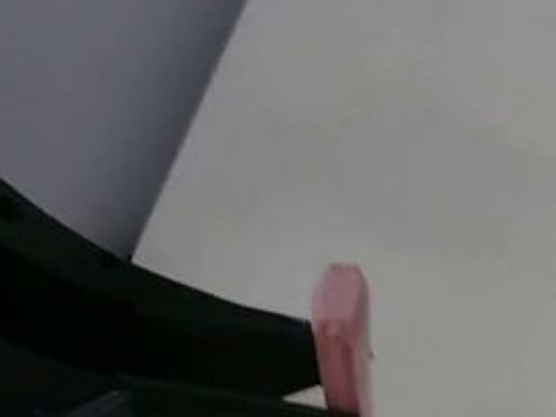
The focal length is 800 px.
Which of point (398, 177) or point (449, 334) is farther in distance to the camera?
point (398, 177)

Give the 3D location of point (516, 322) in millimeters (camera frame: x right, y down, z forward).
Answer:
(129, 61, 419)

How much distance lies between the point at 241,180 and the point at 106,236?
18.7cm

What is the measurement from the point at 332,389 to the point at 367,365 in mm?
12

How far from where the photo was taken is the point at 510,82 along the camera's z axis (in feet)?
1.55

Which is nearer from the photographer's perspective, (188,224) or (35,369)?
(35,369)

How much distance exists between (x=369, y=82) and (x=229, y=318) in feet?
1.16

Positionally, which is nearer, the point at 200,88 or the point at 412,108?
the point at 412,108

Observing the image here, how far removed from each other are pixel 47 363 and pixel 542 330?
0.916ft

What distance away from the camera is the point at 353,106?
57.0 cm

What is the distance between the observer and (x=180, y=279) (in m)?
0.66

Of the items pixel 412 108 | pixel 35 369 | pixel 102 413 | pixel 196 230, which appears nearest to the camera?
pixel 102 413

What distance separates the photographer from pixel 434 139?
1.654 feet

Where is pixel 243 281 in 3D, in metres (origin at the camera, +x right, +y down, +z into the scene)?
(-0.025, 0.055, 0.600)

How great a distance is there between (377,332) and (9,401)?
1.048 ft

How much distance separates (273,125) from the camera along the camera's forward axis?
0.63 m

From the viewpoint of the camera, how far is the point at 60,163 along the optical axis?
0.72 m

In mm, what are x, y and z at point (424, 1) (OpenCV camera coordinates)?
(99, -139, 549)

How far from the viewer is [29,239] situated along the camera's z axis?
0.24 m

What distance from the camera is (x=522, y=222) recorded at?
17.19 inches

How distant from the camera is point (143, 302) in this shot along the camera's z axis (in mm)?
237

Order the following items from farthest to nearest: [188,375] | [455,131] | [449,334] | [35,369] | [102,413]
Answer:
[455,131] → [449,334] → [188,375] → [35,369] → [102,413]

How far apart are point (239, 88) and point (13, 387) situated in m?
0.50
